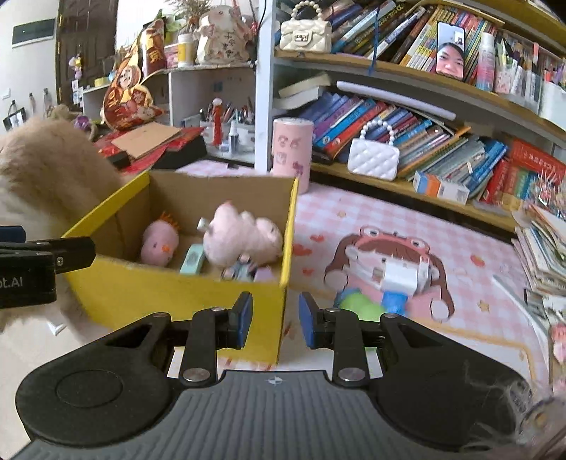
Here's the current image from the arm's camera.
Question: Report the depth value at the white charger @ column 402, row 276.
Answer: 13.4 inches

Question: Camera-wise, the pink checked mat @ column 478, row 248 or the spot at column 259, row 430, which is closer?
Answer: the spot at column 259, row 430

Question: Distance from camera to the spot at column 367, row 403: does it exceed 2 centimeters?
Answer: yep

